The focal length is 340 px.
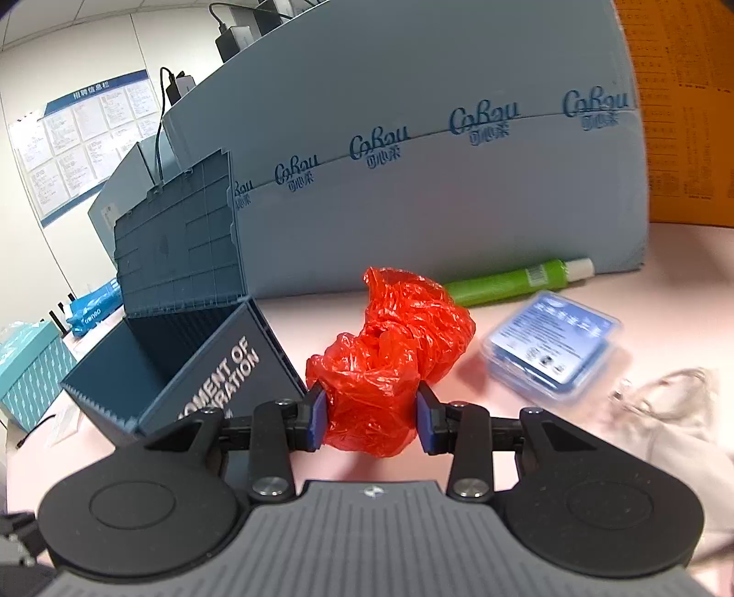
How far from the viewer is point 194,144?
32.2 cm

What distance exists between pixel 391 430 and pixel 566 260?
0.22 meters

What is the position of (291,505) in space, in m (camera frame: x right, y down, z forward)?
(-0.014, 0.036, 0.053)

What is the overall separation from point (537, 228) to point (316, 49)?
0.23 meters

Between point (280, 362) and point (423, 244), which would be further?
point (423, 244)

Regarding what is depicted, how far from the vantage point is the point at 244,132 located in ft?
0.96

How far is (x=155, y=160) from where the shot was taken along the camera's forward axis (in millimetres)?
376

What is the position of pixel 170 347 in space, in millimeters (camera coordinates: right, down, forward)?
(-187, 40, 280)

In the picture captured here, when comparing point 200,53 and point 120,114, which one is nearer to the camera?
point 120,114

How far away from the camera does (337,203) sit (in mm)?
302

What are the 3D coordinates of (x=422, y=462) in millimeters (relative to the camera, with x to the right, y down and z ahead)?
(28, 86, 172)

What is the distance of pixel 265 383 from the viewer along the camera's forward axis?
0.21 meters

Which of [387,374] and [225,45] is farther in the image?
[225,45]

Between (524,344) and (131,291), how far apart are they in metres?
0.34

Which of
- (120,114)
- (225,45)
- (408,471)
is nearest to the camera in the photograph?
(408,471)

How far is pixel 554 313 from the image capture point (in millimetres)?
195

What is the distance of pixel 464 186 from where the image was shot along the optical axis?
0.818ft

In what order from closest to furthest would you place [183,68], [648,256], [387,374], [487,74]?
[387,374] < [487,74] < [648,256] < [183,68]

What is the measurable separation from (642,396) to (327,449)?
0.20 metres

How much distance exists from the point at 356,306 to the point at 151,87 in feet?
8.99

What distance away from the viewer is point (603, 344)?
0.16 metres

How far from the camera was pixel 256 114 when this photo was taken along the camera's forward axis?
0.28m

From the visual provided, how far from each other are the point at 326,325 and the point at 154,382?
0.21 m
